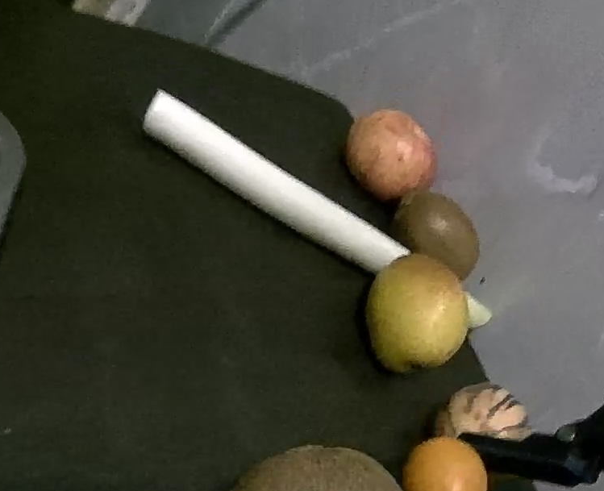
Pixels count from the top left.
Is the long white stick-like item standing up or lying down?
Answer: It is lying down flat on the dark surface.
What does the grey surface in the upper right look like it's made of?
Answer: It looks like smooth concrete or a similar hard flooring, with some pale marks on it.
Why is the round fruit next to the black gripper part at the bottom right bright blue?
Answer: It isn't blue; the round fruit beside the black part is orange.
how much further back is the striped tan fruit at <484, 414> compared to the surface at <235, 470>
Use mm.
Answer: 58 millimetres.
